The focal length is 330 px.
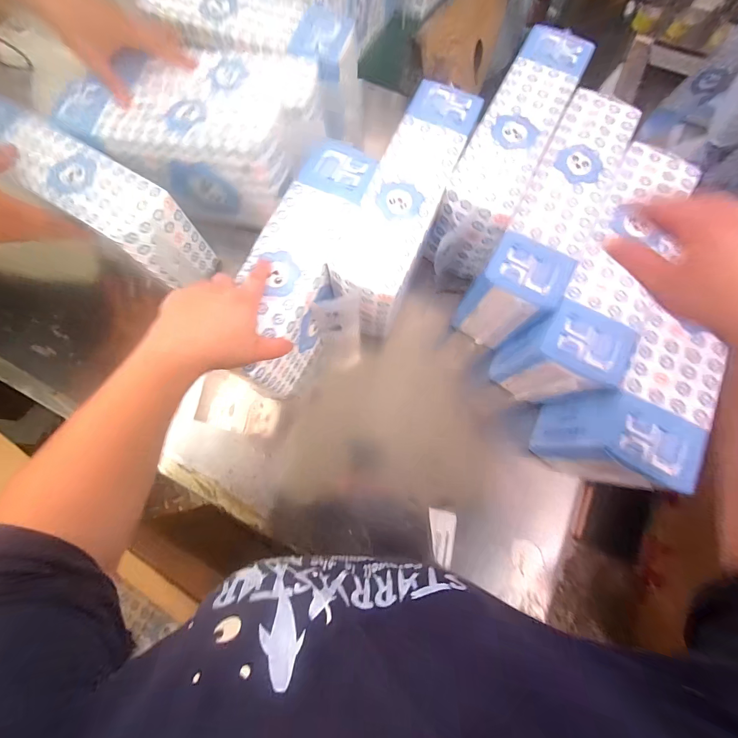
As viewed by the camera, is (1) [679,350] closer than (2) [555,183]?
Yes

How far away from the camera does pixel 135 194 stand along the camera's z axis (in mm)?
390

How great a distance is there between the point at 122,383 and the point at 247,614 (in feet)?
0.616

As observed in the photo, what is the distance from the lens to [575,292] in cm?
37.1

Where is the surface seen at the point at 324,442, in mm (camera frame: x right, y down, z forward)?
(-102, 165, 749)

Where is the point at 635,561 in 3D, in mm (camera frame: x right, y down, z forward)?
(348, 251, 443)

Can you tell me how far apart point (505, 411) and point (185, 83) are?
2.328ft

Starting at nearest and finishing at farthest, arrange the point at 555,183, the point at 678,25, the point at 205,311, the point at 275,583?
1. the point at 275,583
2. the point at 205,311
3. the point at 555,183
4. the point at 678,25

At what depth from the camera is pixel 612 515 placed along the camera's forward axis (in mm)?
458

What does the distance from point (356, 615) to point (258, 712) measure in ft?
0.222

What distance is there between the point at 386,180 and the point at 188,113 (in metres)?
0.274

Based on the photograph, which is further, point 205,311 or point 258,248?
point 258,248

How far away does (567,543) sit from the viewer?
0.456m

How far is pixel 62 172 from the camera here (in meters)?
0.392

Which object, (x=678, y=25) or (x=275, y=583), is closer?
(x=275, y=583)

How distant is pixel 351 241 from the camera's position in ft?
1.261

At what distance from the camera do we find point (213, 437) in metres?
0.474

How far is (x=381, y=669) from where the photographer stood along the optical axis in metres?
0.182

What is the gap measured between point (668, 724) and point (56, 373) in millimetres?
743

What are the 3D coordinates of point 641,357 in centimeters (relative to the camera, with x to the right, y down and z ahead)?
(29.1, -1.3, 35.7)

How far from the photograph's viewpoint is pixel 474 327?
1.557ft

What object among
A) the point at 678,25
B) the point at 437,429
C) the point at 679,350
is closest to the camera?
the point at 679,350

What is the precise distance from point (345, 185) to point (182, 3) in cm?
39.4
